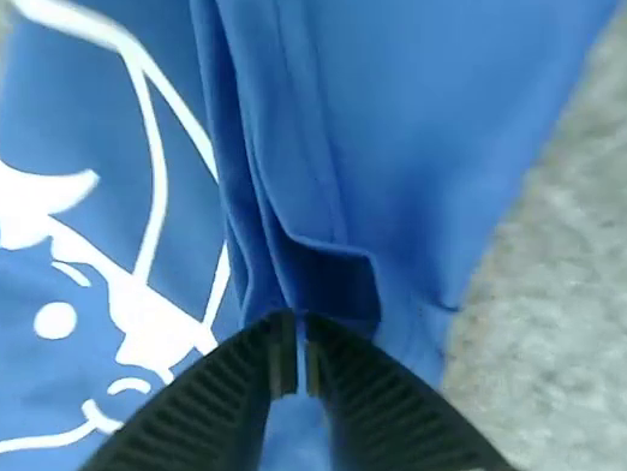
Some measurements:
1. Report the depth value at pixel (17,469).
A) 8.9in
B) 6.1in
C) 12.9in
B)
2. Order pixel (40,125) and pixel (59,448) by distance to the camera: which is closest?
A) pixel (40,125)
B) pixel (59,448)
A)
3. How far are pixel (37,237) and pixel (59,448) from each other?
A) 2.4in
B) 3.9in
A)
